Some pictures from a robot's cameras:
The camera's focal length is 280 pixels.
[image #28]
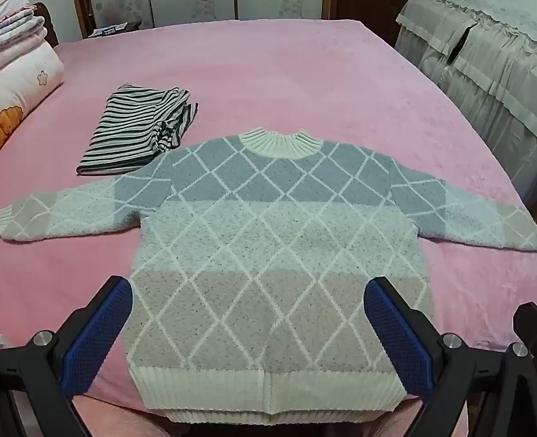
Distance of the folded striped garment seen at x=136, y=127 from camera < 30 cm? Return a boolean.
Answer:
false
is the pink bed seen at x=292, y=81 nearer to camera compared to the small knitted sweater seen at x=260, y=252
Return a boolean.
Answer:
false
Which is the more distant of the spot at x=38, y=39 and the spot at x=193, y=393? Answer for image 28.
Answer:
spot at x=38, y=39
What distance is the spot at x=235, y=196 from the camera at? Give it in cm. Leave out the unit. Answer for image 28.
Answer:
47
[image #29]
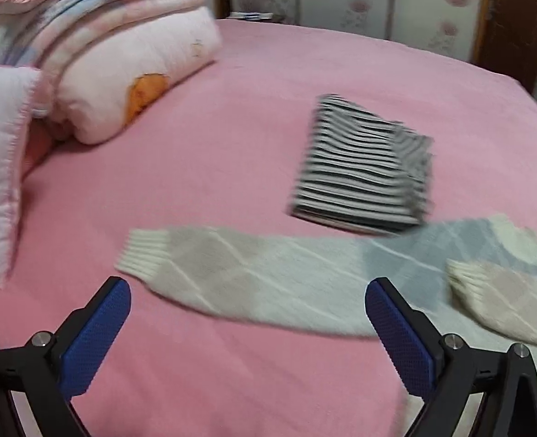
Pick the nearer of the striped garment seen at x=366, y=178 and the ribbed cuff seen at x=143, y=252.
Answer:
ribbed cuff
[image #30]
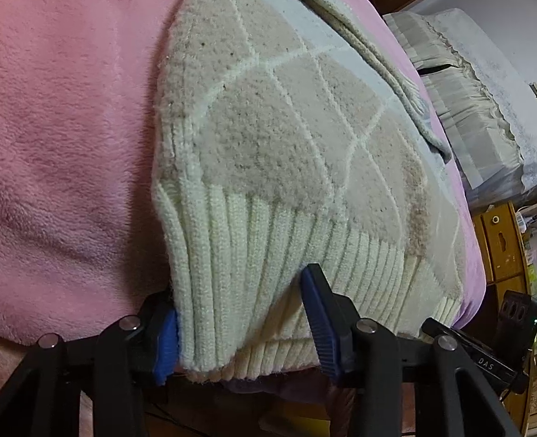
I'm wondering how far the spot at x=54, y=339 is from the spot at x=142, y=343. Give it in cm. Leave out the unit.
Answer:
3
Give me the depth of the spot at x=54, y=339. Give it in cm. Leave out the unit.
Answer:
6
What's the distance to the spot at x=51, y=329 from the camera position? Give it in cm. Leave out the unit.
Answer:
7
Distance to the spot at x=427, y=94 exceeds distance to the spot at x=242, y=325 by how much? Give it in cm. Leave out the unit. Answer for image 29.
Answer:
43
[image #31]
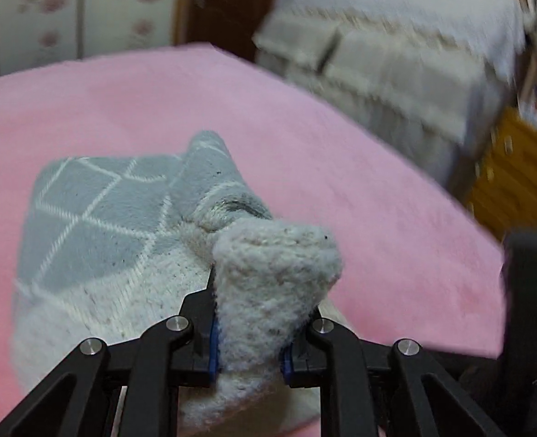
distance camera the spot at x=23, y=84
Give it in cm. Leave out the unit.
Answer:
68
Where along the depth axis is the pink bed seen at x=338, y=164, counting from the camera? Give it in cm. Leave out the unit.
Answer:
44
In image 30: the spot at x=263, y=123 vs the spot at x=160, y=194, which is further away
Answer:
spot at x=263, y=123
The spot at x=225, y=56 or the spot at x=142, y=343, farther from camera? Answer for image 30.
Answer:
spot at x=225, y=56
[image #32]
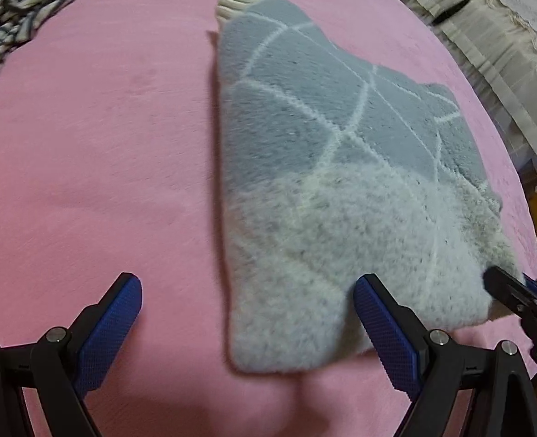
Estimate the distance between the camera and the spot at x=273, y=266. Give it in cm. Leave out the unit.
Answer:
12
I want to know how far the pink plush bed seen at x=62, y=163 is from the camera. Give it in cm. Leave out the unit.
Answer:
13
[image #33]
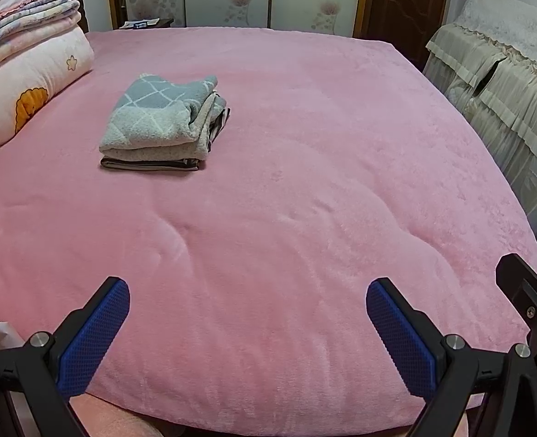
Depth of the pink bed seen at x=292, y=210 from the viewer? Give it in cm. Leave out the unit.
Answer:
45
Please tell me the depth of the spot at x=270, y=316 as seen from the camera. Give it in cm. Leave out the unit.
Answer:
33
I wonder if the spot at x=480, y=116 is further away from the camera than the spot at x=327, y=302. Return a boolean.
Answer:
true
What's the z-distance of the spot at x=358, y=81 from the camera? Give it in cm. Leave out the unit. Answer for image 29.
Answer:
77
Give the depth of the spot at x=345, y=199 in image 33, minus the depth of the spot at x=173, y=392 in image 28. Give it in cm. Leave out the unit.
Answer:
19
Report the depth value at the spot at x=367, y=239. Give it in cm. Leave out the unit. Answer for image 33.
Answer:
42
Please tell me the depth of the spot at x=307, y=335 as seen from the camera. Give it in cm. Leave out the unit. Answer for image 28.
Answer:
33
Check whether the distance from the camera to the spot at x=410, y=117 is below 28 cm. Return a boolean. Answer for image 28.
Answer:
false
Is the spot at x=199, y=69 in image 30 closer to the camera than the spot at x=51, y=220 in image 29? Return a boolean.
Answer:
true
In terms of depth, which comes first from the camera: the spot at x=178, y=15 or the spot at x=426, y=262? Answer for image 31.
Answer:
spot at x=426, y=262
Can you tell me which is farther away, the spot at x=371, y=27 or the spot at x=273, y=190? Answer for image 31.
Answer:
spot at x=371, y=27
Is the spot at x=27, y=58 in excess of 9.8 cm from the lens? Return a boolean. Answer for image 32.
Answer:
true
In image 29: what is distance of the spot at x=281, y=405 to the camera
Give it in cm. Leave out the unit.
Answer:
25
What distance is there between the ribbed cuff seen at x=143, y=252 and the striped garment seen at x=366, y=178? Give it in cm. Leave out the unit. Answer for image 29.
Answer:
35
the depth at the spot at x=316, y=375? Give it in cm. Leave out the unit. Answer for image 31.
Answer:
7
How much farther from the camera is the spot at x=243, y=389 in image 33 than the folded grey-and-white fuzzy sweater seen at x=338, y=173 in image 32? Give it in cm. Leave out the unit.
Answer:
14
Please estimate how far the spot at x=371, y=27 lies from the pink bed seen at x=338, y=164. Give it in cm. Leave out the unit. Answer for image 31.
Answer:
101
